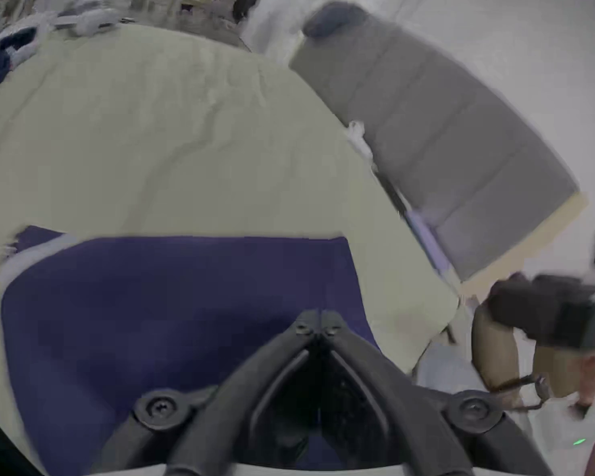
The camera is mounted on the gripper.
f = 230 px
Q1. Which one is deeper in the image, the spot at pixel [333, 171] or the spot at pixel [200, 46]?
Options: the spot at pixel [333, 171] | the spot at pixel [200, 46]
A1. the spot at pixel [200, 46]

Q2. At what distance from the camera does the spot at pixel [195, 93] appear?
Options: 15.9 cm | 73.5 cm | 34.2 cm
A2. 34.2 cm

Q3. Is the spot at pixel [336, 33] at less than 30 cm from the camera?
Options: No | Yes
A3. No

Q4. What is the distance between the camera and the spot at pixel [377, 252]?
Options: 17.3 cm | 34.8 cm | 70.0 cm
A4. 34.8 cm

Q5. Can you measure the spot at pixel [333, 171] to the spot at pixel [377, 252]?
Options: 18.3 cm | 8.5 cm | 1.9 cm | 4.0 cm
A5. 18.3 cm

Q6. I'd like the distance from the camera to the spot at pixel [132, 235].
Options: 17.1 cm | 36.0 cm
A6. 17.1 cm

